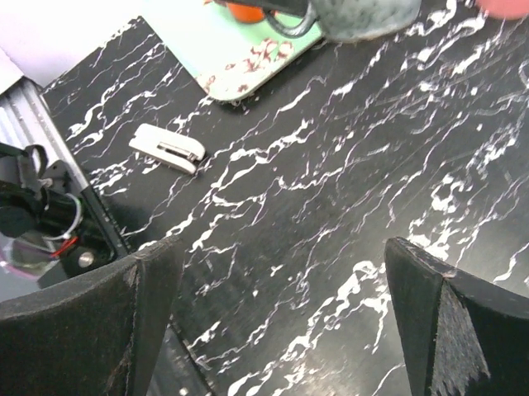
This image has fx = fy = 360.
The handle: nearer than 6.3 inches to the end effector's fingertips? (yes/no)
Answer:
no
